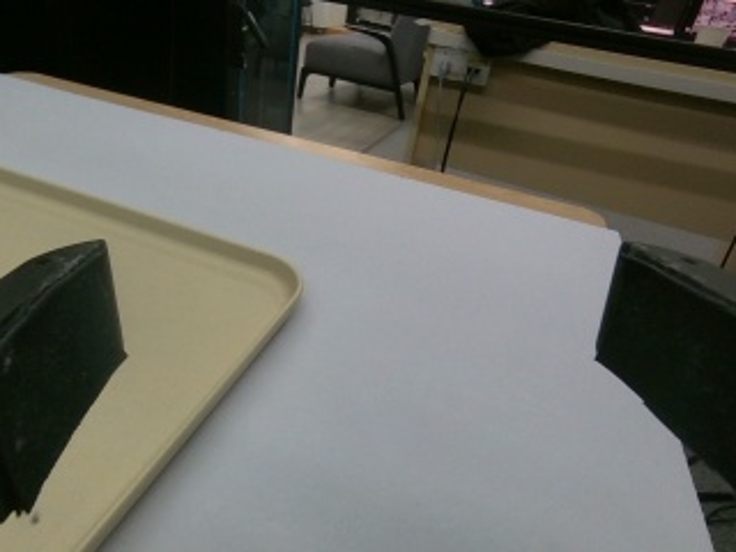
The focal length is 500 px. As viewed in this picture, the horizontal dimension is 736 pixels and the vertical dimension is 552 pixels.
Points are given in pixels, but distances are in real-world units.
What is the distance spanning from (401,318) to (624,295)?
203 mm

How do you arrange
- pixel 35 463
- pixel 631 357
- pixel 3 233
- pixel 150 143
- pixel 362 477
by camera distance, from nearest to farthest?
pixel 35 463 → pixel 631 357 → pixel 362 477 → pixel 3 233 → pixel 150 143

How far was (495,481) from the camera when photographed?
20.5cm

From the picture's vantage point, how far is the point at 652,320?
0.278ft

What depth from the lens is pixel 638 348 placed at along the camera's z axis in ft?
0.289

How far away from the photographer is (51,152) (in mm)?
411

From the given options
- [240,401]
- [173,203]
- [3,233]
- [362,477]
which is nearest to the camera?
[362,477]

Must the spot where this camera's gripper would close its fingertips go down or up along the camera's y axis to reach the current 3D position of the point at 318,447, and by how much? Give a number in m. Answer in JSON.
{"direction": "down", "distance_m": 0.064}

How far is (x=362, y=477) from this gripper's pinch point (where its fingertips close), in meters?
0.110

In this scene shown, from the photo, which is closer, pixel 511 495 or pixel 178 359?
pixel 511 495

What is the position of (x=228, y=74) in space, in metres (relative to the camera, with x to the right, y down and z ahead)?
(-0.434, -0.627, 1.526)

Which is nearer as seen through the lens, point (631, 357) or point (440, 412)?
point (631, 357)

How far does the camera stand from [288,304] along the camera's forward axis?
0.858ft

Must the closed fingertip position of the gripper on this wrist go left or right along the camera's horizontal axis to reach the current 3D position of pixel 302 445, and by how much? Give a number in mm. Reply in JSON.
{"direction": "left", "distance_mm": 28}

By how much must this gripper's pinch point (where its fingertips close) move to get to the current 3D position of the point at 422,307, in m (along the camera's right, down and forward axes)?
(0.031, 0.012, 0.190)

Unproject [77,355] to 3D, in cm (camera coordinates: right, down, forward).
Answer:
(-4.5, 1.2, 7.3)

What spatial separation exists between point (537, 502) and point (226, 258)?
209 millimetres

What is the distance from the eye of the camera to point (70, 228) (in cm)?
30.6

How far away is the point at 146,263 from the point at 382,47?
10.798 ft

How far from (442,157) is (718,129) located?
72.6 cm

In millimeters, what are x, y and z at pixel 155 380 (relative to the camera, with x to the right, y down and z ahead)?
(-94, 46, 215)

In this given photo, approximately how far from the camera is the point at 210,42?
144.8cm

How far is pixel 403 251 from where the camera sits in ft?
1.177

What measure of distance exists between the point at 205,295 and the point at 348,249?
0.111 meters

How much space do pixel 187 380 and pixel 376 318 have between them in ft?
0.364

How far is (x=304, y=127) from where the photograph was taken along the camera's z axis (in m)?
2.980

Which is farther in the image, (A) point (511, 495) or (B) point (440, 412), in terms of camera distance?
(B) point (440, 412)
